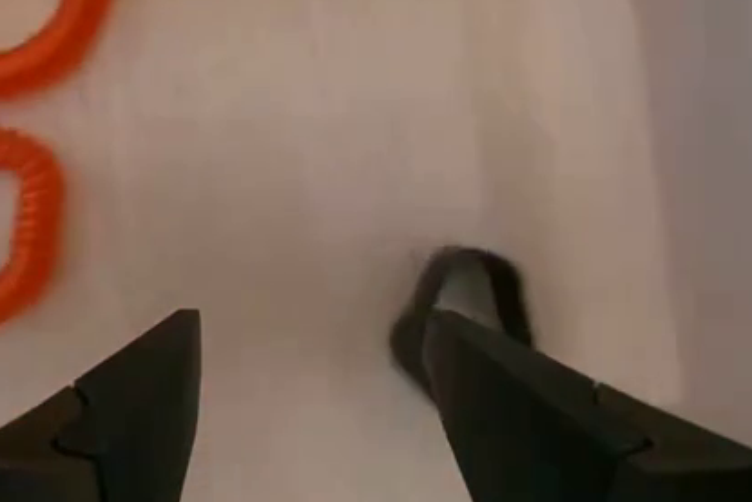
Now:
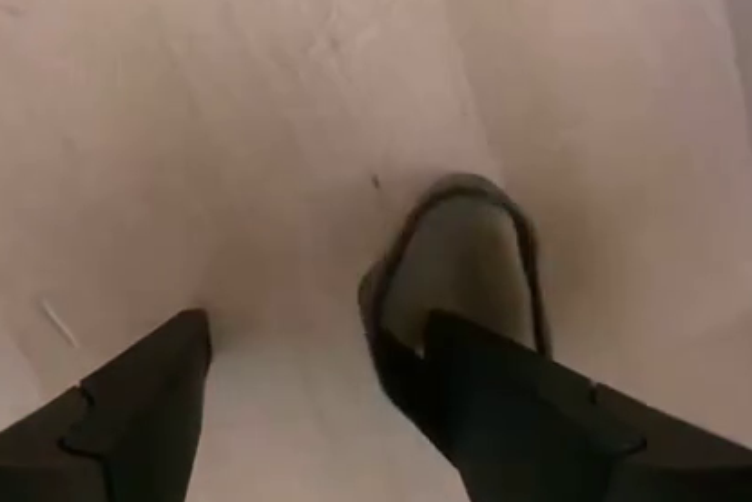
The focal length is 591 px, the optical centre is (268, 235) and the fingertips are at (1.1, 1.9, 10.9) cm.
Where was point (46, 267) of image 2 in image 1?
[164, 271]
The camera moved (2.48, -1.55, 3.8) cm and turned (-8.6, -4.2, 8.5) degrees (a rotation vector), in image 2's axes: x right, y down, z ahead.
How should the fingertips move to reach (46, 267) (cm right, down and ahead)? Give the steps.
Same point in image 1: (164, 271)
Lens distortion: small
Corrected for the turn = (164, 271) rotated by (8.6, 4.2, -8.5) degrees = (208, 194)
Shift in x = 208 - 46 = 162 px
Pixels from centre = 208 - 268 = -60 px
Depth = (focal length * move right - pixels from centre * move ahead) / shift = (591 * 2.48 - (-60) * 3.8) / 162 = (1465.68 - (-228)) / 162 = 1693.68 / 162 = 10.5 cm
Right of the camera = (x - centre x) * depth / focal length = (46 - 268) * 10.5 / 591 = -3.9 cm
Down from the camera = (y - centre y) * depth / focal length = (267 - 235) * 10.5 / 591 = 0.6 cm
From the fingertips = (right, down, depth) - fingertips = (-3.9, 0.6, 10.5) - (1.1, 1.9, 10.9) = (-5.0, -1.3, -0.4) cm
If I closed now, would that point be between the fingertips? no
